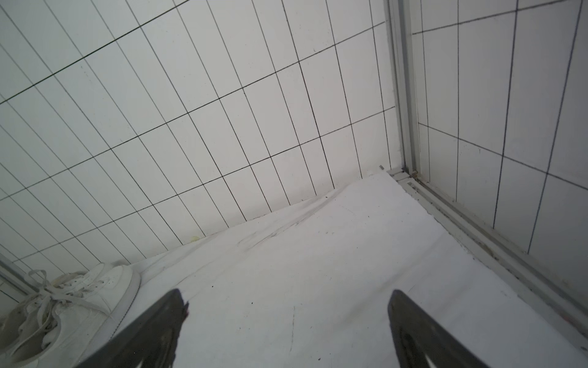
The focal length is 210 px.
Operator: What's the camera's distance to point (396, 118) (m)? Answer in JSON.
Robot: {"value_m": 0.486}
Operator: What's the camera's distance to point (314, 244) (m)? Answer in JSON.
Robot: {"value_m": 0.426}
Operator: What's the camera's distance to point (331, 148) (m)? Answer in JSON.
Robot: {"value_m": 0.510}
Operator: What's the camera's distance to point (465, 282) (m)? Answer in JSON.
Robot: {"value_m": 0.273}
